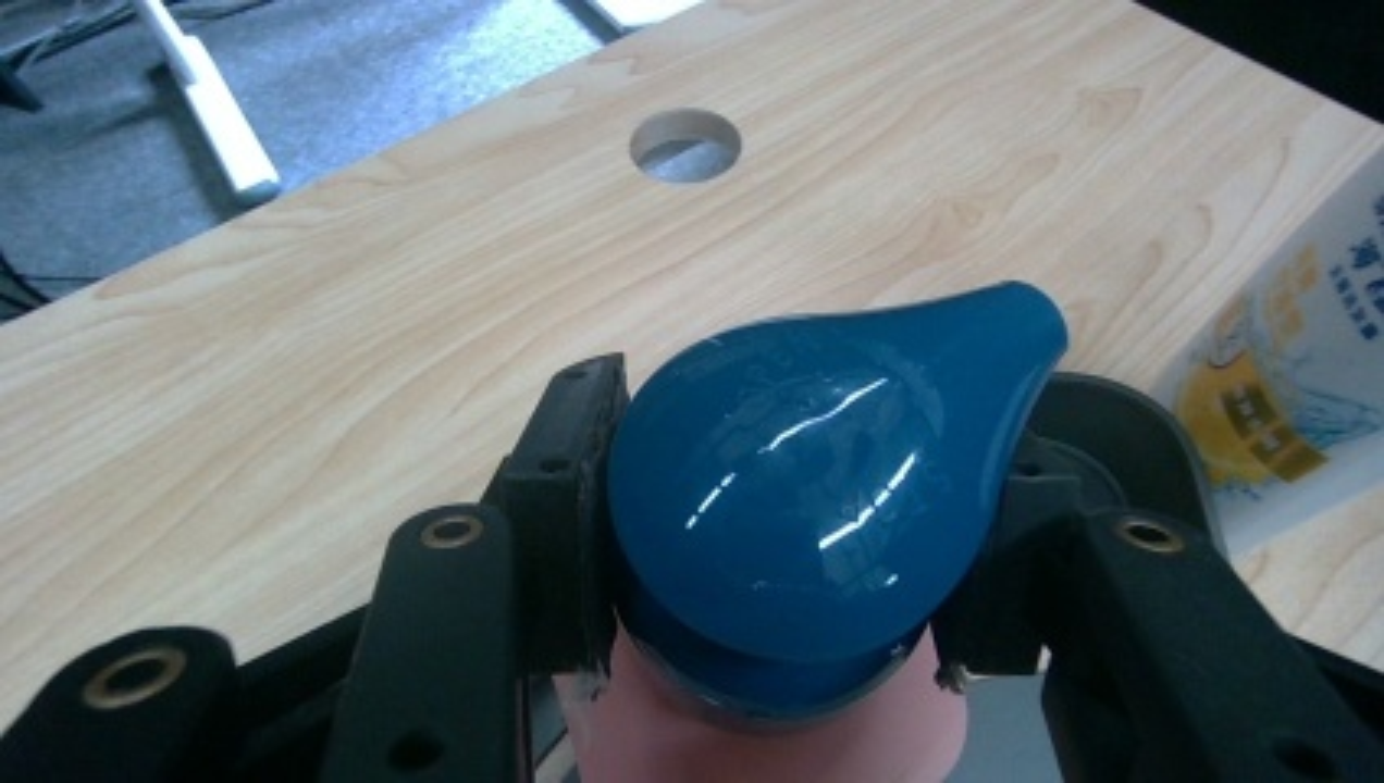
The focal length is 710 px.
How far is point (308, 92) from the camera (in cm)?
132.4
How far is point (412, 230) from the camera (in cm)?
29.3
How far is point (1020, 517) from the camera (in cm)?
7.9
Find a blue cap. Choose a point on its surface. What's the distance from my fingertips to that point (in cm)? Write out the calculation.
Where the fingertips would meet: at (752, 439), depth ~ 11.4 cm
Blue cap: at (817, 491), depth ~ 7.5 cm
Ahead = object depth - fingertip depth = 7.5 - 11.4 = -3.9 cm
Right of the fingertips ~ 0.4 cm
Down from the fingertips ~ 0.3 cm
Straight-line distance = sqrt(ahead**2 + right**2 + down**2) = sqrt((-3.9)**2 + 0.4**2 + 0.3**2) = 3.9 cm
